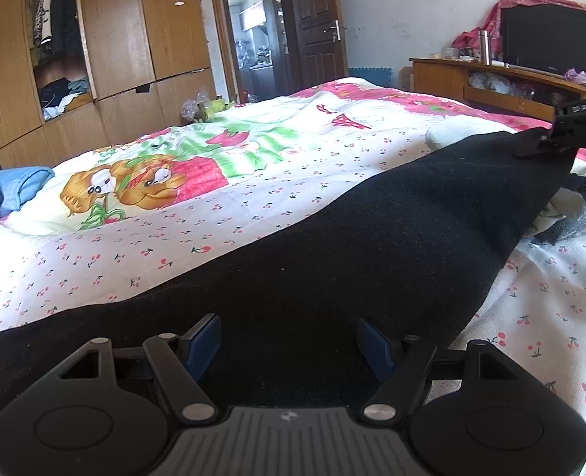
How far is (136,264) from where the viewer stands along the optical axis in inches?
10.24

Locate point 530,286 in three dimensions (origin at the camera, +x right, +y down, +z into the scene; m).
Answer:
(0.197, 0.039, 0.199)

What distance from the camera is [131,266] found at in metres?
0.259

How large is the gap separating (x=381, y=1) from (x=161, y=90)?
1740 millimetres

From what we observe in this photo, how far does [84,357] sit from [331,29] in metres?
2.690

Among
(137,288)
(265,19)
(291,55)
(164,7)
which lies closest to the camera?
(137,288)

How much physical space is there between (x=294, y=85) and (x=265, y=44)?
1.253 meters

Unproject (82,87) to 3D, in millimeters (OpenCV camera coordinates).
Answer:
(-1494, -1095, 1646)

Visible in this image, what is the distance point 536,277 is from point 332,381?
0.693 ft

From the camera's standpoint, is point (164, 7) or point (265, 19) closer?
point (164, 7)

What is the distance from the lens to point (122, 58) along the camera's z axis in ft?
5.031

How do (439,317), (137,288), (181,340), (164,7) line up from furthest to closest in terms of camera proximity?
(164,7) > (137,288) > (439,317) > (181,340)

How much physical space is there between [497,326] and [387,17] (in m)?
2.430

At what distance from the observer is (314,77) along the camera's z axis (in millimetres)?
2639

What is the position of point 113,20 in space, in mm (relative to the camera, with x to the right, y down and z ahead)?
(-1137, -1413, 1362)

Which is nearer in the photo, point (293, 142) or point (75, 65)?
point (293, 142)

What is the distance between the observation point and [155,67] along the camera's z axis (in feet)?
5.528

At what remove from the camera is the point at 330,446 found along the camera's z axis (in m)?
0.049

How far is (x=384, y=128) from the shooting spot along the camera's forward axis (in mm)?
599

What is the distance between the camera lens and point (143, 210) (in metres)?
0.441

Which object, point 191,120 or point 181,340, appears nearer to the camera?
point 181,340

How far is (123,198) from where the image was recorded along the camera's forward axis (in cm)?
46.0

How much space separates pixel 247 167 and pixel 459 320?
0.409 m
